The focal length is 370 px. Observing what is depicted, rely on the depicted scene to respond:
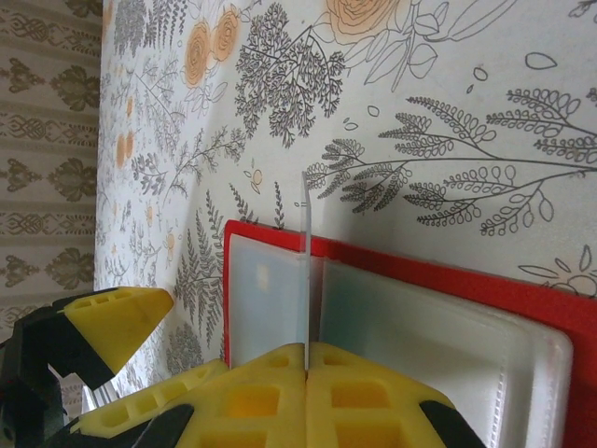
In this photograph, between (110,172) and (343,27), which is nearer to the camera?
(343,27)

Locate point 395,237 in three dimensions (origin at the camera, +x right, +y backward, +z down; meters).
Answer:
(0.029, -0.110, 0.004)

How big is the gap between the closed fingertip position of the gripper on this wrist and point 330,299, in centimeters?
3.4

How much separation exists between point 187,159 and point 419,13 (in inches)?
7.08

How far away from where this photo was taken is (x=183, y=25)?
0.254 metres

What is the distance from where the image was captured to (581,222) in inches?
2.89

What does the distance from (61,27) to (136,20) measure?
0.283 meters

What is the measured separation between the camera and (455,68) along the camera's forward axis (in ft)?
0.312

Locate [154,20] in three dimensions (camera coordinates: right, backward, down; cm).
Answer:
(-12.6, -30.9, -17.4)

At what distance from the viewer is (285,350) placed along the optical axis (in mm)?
86

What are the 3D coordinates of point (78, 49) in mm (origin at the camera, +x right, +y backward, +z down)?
(-343, -556, -269)

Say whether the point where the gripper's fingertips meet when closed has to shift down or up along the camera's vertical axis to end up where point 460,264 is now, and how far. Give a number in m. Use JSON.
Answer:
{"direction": "up", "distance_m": 0.025}

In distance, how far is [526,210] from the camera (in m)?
0.082

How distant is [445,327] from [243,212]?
11.8cm

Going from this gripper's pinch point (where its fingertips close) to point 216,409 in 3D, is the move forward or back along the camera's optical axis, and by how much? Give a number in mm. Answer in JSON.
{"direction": "back", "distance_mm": 30}

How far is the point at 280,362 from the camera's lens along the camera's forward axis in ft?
0.267

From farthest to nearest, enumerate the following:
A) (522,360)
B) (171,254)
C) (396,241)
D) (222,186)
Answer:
(171,254) > (222,186) > (396,241) > (522,360)

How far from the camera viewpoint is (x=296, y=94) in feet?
0.491

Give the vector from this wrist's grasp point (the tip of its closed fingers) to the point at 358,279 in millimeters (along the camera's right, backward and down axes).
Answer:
(17, -20, -18)

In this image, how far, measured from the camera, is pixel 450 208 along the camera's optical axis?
0.096 m

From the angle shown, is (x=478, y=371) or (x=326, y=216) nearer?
(x=478, y=371)

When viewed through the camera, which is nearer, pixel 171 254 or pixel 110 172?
pixel 171 254

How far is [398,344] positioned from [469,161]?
5.2 centimetres

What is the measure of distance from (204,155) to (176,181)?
0.050 m

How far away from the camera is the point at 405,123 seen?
108mm

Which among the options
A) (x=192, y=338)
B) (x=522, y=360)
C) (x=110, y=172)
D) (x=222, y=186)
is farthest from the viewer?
(x=110, y=172)

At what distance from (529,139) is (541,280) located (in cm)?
3.2
